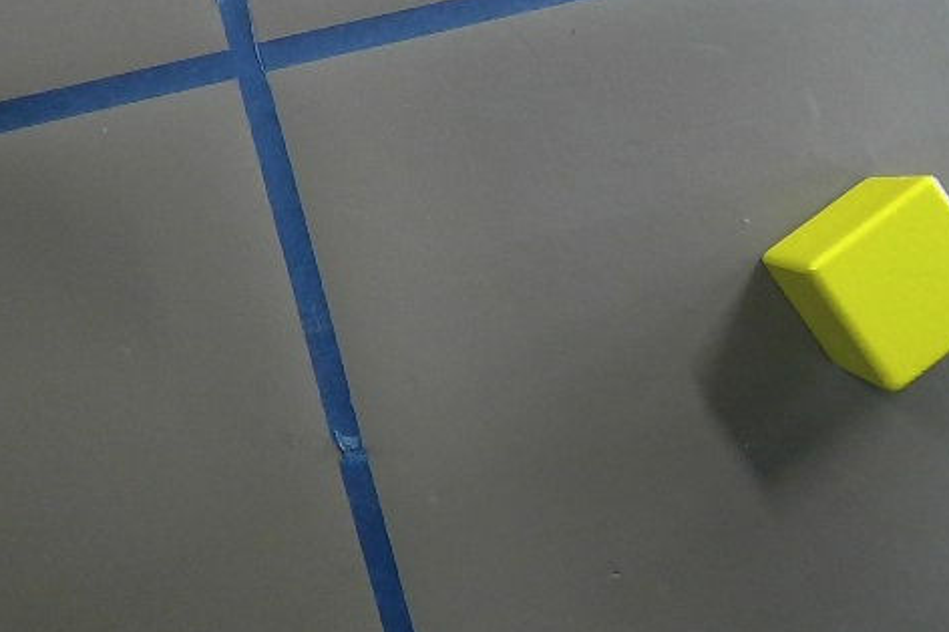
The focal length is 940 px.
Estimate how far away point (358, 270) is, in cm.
31.5
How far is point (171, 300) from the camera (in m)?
0.308
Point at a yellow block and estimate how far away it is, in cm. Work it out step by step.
Position in the image: (889, 278)
Endpoints: (836, 202), (945, 354)
Apparent span = sqrt((945 - 836)^2 + (354 - 202)^2) = 187 px
Physical span: about 6.1 cm
Distance from the camera = focal length * physical span / apparent span = 940 * 6.1 / 187 = 30.7 cm
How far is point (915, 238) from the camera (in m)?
0.285
